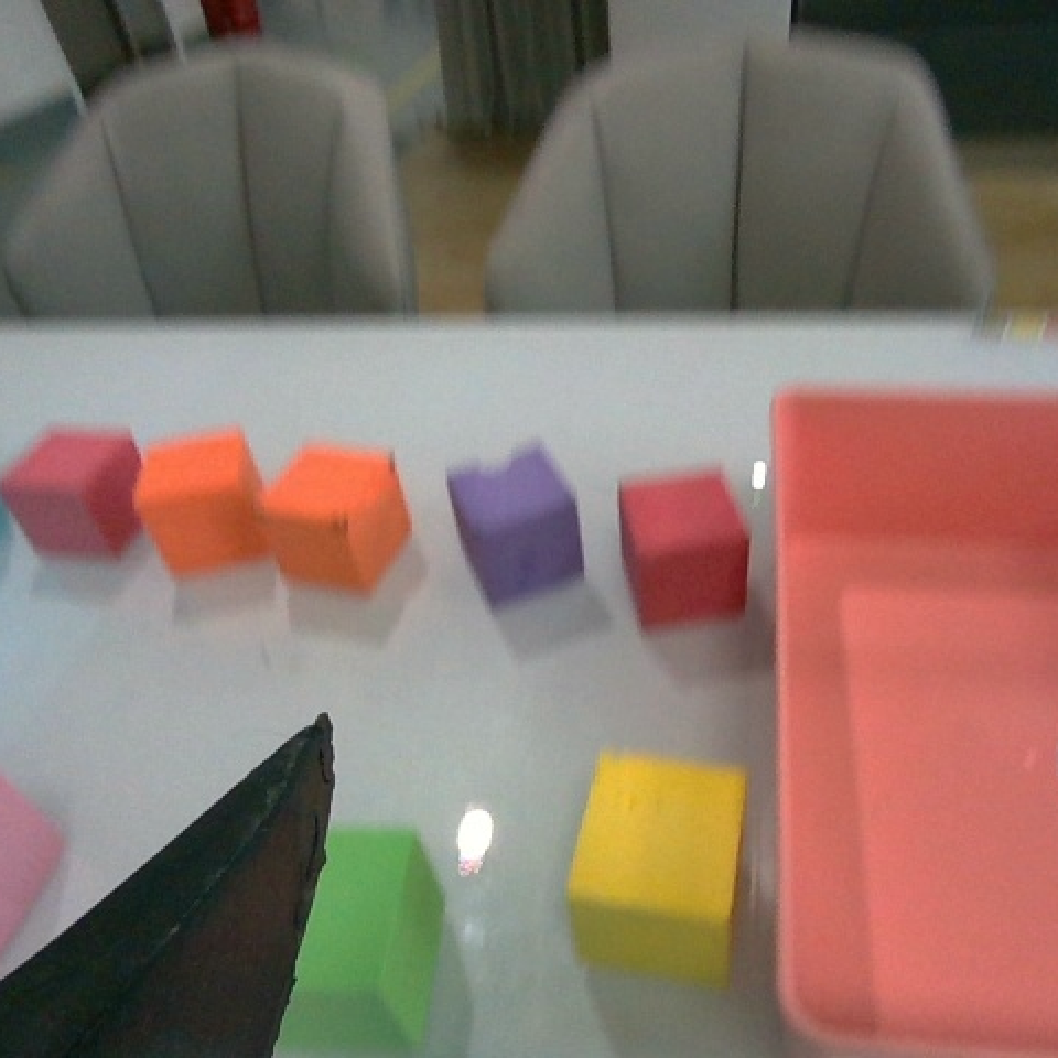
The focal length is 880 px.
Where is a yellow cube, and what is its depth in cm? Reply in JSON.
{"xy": [655, 867], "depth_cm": 33.2}
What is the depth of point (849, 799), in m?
0.423
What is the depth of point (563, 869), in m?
0.405
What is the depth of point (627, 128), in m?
0.895
